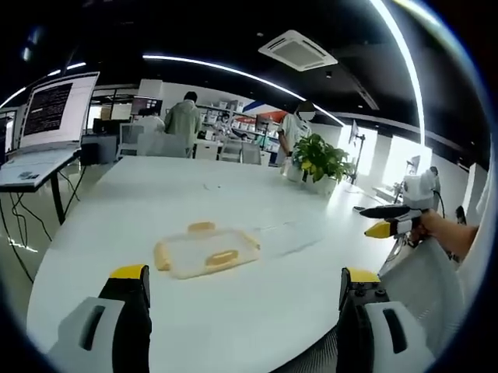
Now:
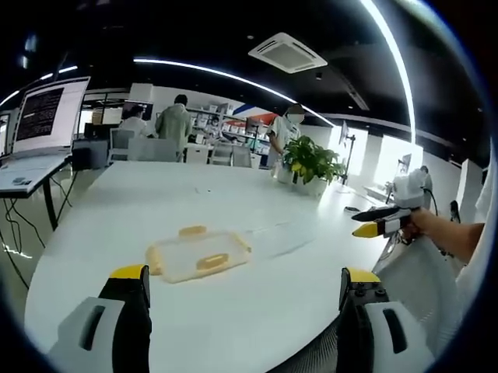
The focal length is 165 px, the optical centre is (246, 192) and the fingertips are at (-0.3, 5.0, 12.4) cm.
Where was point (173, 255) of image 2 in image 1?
[181, 251]
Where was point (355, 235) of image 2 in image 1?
[367, 234]
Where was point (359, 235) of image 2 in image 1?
[371, 235]
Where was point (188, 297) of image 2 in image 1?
[196, 294]
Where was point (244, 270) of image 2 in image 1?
[252, 268]
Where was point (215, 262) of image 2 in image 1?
[224, 258]
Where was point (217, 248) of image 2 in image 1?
[226, 245]
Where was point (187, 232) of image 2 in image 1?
[196, 228]
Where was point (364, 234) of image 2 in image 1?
[376, 234]
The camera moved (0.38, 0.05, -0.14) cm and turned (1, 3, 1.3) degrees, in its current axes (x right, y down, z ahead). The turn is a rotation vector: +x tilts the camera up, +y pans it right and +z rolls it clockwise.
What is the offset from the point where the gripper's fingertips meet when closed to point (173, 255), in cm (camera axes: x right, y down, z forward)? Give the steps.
Match in image 1: (181, 251)
Lens distortion: too large to triangulate
Depth by eye ~ 27.1 cm
Right of the camera ~ -13.8 cm
Down from the camera ~ 11.8 cm
From the fingertips = (right, down, depth) - fingertips = (-13.8, 11.8, 27.1) - (-0.3, 5.0, 12.4) = (-13.5, 6.8, 14.7) cm
Between the fingers? no
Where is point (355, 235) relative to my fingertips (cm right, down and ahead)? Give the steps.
Match in image 1: (367, 234)
Lens distortion: too large to triangulate
Depth by eye ~ 23.9 cm
Right of the camera ~ 19.2 cm
Down from the camera ~ 7.6 cm
From the fingertips = (right, down, depth) - fingertips = (19.2, 7.6, 23.9) - (-0.3, 5.0, 12.4) = (19.5, 2.6, 11.5) cm
Between the fingers? no
